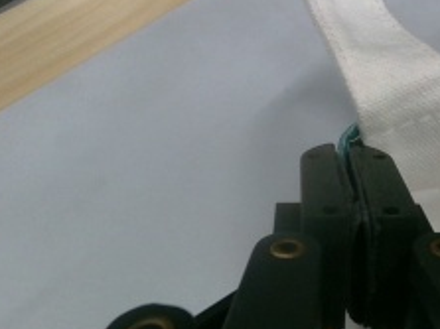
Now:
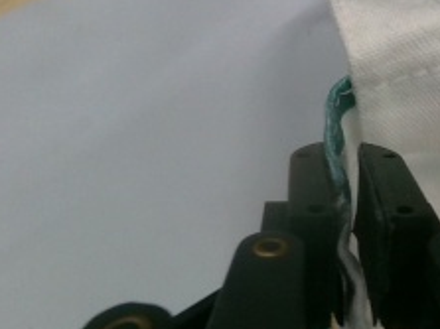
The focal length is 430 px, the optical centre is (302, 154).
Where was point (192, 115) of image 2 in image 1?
[189, 169]
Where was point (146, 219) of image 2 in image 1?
[154, 259]
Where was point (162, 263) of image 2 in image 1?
[168, 294]
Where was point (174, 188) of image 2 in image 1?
[176, 231]
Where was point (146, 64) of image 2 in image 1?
[150, 127]
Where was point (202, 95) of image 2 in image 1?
[197, 152]
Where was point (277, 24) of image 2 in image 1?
[258, 87]
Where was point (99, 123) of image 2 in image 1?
[113, 180]
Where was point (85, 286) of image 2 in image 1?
[106, 317]
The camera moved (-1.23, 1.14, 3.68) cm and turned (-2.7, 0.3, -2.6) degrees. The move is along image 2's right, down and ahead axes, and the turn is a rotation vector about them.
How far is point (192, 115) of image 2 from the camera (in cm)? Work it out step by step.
Match in image 1: (189, 169)
Lens distortion: small
Without the rotation = (189, 169) rotated by (2.7, -0.3, 2.6) degrees = (187, 144)
Shift in y = 144 - 115 = 29 px
Pixels from centre = 144 - 154 = -10 px
Depth = (focal length * move down - pixels from centre * move ahead) / shift = (430 * 1.14 - (-10) * 3.68) / 29 = (490.2 - (-36.8)) / 29 = 527 / 29 = 18.2 cm
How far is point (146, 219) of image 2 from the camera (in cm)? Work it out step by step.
Match in image 1: (154, 259)
Lens distortion: small
Without the rotation = (154, 259) rotated by (2.7, -0.3, 2.6) degrees = (149, 231)
Shift in y = 231 - 219 = 12 px
Pixels from centre = 231 - 154 = 77 px
Depth = (focal length * move down - pixels from centre * move ahead) / shift = (430 * 1.14 - 77 * 3.68) / 12 = (490.2 - 283.36) / 12 = 206.84 / 12 = 17.2 cm
